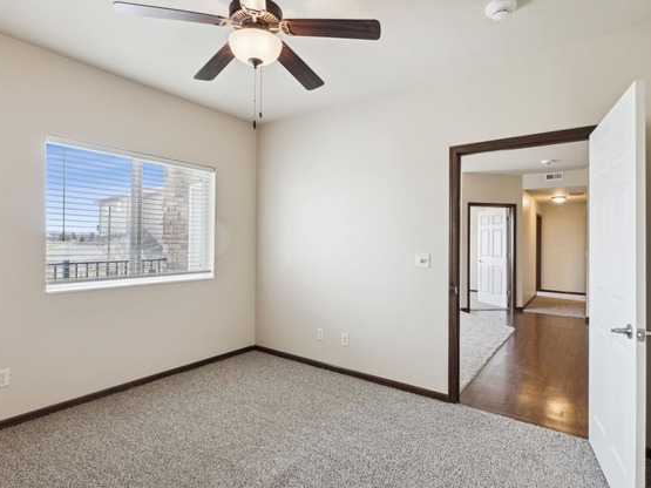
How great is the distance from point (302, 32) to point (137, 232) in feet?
7.88

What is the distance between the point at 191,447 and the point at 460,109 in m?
3.16

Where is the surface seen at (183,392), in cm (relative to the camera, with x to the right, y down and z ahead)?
(-122, 127, 312)

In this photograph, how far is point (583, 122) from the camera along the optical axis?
250 cm

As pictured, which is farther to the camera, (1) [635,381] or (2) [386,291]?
(2) [386,291]

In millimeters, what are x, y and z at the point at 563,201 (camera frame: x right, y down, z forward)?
(5400, -971, 8412)

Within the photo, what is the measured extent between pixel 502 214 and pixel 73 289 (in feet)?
23.1

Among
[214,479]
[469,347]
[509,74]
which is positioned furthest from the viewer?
[469,347]

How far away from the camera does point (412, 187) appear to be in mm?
3245

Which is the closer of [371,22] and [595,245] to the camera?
[371,22]

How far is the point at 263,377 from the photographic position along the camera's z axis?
350 centimetres

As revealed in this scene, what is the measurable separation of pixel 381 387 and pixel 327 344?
0.73 metres

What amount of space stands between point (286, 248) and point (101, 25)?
252cm

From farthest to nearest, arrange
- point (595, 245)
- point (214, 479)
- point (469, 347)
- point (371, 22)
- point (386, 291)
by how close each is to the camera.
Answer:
1. point (469, 347)
2. point (386, 291)
3. point (595, 245)
4. point (214, 479)
5. point (371, 22)

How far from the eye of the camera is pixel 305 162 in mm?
3956

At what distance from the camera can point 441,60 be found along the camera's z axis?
9.02ft

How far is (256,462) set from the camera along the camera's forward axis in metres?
2.16

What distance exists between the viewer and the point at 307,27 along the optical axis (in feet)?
5.82

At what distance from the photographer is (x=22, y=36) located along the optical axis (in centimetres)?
246

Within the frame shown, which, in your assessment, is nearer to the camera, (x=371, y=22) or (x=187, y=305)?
(x=371, y=22)

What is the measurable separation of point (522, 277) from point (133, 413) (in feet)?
22.7

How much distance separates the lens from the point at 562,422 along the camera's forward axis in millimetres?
2711

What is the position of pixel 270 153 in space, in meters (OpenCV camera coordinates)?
(-0.64, -1.06, 4.24)
